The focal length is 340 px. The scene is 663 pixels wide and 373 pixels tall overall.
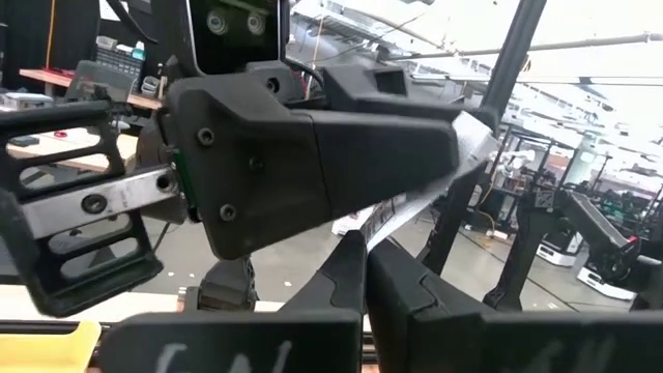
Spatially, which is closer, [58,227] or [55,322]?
[58,227]

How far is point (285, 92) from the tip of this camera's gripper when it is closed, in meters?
0.077

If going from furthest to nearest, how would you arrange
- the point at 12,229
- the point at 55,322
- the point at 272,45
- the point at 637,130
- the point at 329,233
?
the point at 637,130 → the point at 329,233 → the point at 55,322 → the point at 272,45 → the point at 12,229

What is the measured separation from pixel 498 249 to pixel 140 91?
5.295 m

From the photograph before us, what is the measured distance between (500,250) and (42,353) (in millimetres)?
5400

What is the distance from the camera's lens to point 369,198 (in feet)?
0.310

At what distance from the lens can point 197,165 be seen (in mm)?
102

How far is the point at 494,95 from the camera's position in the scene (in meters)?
0.567

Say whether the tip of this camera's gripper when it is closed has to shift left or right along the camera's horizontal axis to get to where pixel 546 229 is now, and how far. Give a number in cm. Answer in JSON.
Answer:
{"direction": "right", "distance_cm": 44.5}

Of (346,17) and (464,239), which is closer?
(346,17)

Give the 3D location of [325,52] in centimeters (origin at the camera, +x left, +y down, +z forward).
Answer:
(11.8, -190.9, 465.2)

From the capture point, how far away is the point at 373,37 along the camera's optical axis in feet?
15.519

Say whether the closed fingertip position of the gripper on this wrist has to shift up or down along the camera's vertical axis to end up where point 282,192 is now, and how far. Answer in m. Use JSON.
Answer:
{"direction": "up", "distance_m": 0.018}

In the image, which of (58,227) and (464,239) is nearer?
(58,227)

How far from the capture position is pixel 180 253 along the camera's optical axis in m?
2.551

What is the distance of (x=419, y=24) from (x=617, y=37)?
2228 millimetres

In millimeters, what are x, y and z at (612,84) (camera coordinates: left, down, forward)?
(-3600, -1359, 4288)

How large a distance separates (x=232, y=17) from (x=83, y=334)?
20.34 inches

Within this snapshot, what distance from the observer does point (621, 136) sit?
4.497 m

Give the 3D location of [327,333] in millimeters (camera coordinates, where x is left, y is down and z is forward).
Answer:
(1, 14, 33)

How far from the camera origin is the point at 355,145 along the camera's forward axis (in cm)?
9.1

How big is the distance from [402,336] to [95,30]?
15.803ft

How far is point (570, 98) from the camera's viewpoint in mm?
4630

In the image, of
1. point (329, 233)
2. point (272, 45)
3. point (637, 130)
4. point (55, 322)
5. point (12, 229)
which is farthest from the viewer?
point (637, 130)

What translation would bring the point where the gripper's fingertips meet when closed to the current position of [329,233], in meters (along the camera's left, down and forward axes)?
(0.058, 0.472, 3.643)

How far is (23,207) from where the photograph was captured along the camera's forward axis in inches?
3.34

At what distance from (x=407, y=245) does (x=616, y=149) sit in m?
3.249
